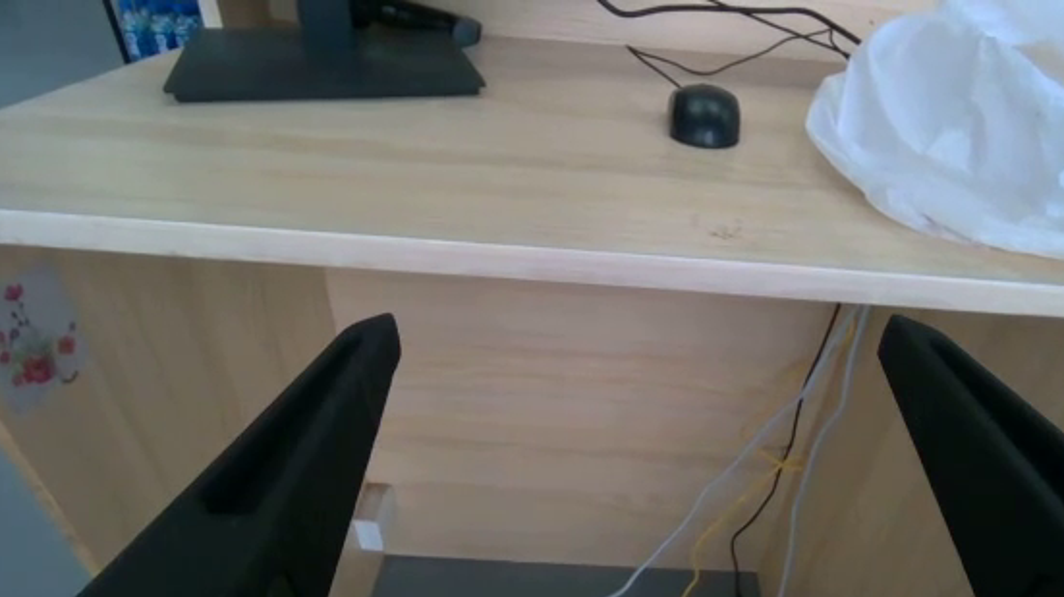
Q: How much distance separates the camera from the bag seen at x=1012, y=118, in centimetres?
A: 29.6 cm
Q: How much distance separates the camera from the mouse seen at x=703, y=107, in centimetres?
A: 44.2 cm
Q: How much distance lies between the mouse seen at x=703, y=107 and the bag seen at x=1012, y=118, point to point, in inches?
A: 7.9 in
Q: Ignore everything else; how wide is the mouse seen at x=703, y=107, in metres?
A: 0.049 m
